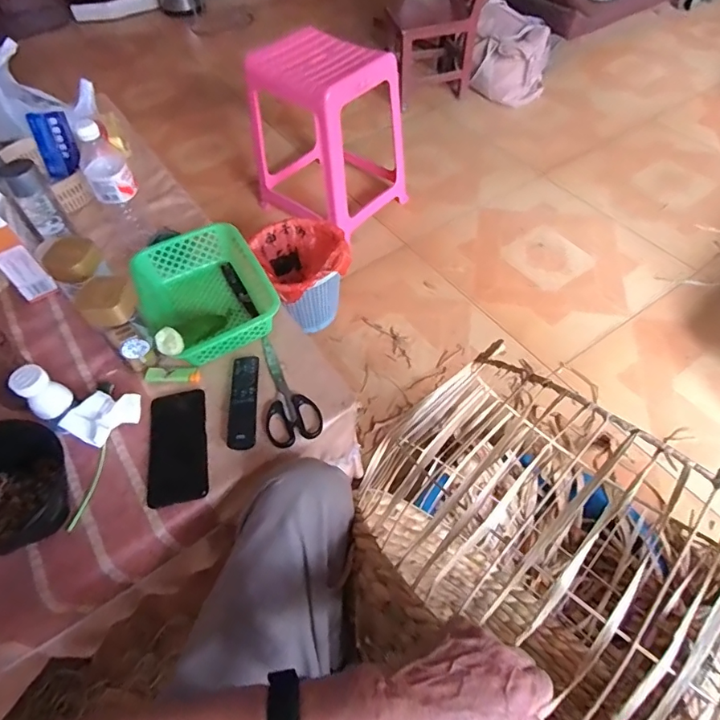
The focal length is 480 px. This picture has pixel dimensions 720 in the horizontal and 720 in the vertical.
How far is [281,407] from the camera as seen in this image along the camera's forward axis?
675 millimetres

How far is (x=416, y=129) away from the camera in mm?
1778

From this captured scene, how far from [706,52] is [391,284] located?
1959 millimetres

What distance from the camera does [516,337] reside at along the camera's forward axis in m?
1.296

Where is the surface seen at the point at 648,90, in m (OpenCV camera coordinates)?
(1.077, -1.005, 1.805)

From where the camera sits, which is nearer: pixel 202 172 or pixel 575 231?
pixel 575 231

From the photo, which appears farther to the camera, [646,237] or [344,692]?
[646,237]

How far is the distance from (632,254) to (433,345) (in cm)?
67.4

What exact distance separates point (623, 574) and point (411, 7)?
2.051 m

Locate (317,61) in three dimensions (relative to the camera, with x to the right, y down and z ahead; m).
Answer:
(-0.110, -0.776, 1.258)

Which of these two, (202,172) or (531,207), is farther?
(202,172)

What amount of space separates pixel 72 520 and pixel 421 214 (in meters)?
1.277

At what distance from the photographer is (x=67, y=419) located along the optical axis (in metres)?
0.628

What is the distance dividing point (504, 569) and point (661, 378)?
2.184 feet

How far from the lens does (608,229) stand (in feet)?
4.827

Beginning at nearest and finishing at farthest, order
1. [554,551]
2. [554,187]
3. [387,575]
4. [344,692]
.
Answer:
[344,692] → [387,575] → [554,551] → [554,187]

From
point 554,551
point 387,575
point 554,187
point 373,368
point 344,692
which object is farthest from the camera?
point 554,187

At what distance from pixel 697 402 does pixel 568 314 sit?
14.25 inches

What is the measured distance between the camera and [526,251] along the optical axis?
1430mm

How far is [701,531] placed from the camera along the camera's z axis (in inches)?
36.73

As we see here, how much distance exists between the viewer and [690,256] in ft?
4.571

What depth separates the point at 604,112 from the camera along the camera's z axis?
5.700 feet

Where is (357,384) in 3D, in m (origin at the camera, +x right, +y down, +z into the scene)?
(-0.005, 0.062, 1.216)
